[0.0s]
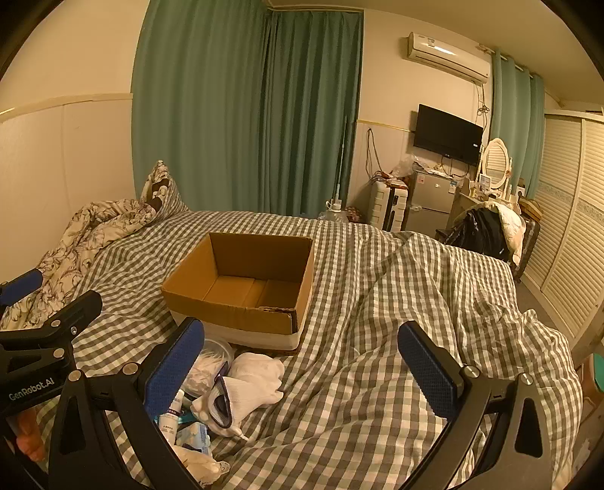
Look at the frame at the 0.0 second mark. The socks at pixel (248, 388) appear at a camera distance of 0.7 ft.
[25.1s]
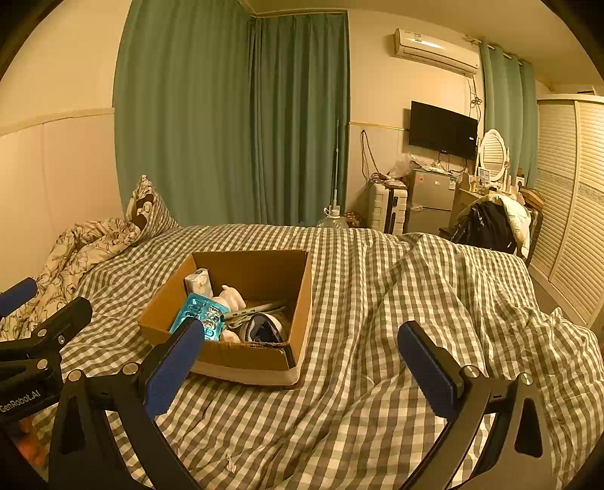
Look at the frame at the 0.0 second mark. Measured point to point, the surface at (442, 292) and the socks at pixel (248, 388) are 1.4 ft apart.
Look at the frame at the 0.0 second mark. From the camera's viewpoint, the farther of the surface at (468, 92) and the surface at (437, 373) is the surface at (468, 92).
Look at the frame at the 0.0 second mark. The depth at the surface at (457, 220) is 4.3 ft.
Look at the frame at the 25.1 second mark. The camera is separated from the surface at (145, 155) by 2.7 ft.
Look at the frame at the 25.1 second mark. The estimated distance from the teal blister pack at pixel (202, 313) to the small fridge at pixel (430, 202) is 6.2 ft.
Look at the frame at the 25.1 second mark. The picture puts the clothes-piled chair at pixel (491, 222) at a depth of 3.1 ft.
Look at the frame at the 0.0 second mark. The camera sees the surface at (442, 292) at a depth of 1.4 ft.
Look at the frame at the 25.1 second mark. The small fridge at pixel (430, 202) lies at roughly 5.5 ft from the camera.
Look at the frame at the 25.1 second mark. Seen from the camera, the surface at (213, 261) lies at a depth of 1.3 ft.
